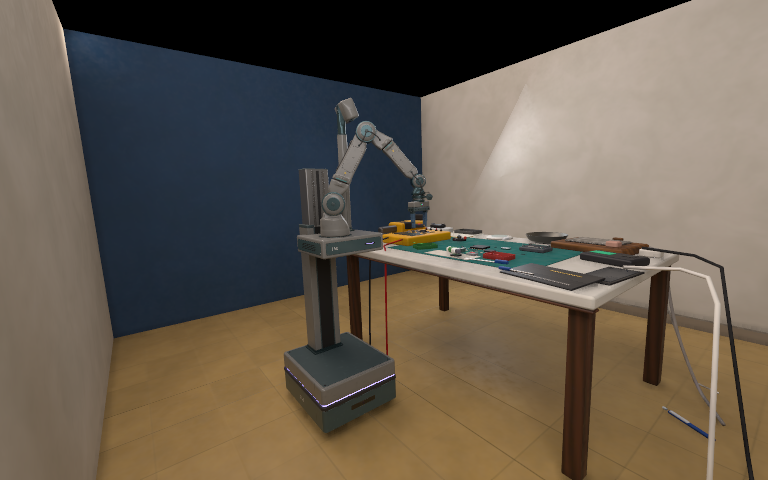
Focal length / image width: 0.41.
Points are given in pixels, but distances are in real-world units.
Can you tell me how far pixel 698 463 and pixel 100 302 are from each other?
11.158ft

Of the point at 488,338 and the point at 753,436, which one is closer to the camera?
the point at 753,436

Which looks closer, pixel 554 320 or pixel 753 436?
pixel 753 436

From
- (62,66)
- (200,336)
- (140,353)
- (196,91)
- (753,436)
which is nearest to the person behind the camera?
(753,436)

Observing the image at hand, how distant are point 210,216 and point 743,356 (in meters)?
4.183

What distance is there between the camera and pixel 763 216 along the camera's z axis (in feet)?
7.255

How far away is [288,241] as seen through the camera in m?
3.609

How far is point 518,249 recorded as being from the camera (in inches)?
78.36

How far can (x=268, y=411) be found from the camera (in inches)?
69.04

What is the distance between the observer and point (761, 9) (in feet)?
6.944

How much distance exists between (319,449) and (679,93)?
132.56 inches

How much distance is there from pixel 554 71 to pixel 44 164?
3.720m

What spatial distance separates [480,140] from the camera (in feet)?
12.754

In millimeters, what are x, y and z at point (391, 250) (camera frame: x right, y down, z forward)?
(49, 68, 2153)

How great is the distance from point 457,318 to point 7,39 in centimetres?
293.8

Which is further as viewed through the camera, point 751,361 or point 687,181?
point 687,181

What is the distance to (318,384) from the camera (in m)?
1.546

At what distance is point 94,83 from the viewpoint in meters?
2.553

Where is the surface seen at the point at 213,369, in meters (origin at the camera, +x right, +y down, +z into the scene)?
(-1.137, 0.864, 2.206)

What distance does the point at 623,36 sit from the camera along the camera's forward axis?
2.698 metres

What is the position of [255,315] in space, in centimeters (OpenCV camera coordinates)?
(-123.6, 72.6, 318.0)

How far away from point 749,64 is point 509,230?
2.116m

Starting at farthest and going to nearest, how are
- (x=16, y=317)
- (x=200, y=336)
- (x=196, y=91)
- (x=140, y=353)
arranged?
(x=196, y=91)
(x=200, y=336)
(x=140, y=353)
(x=16, y=317)
